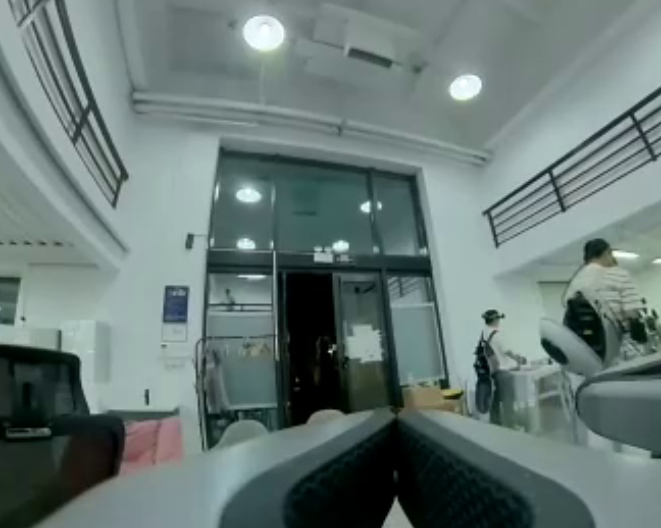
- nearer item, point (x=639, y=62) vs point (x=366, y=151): point (x=639, y=62)
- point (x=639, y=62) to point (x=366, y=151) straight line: 4.59 metres
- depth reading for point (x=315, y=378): 4.23 metres
